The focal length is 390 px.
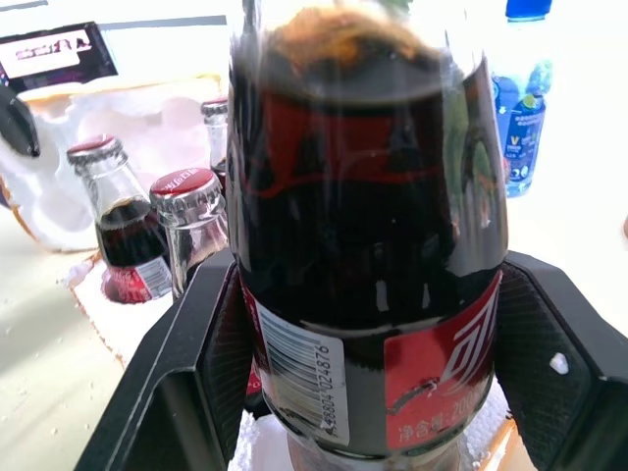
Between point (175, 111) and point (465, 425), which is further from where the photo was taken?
point (175, 111)

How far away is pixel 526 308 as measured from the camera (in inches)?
2.68

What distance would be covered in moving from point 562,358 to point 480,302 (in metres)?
0.01

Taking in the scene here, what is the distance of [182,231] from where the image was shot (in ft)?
0.53

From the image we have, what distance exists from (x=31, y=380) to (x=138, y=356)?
12.93 inches

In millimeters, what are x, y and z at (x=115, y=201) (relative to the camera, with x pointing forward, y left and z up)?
(226, 114, 20)

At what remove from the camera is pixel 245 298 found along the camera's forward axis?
71 millimetres

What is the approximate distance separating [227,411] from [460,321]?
41mm

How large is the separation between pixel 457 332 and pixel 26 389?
35.6 cm

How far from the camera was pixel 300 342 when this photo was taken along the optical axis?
0.06 m

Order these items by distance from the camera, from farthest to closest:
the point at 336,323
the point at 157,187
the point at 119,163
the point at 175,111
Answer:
the point at 175,111 > the point at 119,163 > the point at 157,187 > the point at 336,323

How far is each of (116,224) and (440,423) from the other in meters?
0.22

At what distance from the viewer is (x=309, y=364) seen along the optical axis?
6.2cm

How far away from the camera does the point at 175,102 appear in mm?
376

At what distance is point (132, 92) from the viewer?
1.201ft

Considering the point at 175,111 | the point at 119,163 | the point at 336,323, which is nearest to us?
the point at 336,323

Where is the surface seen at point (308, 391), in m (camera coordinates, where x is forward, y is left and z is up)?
(0.065, 0.000, -0.026)

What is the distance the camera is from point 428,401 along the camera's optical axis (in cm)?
6.4

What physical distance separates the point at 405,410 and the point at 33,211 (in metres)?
0.47

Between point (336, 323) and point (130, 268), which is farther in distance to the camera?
point (130, 268)

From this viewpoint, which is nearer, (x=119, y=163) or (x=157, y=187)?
(x=157, y=187)

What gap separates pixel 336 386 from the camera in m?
0.06

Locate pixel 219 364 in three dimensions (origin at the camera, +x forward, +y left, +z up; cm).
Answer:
(6.2, 1.5, -2.1)
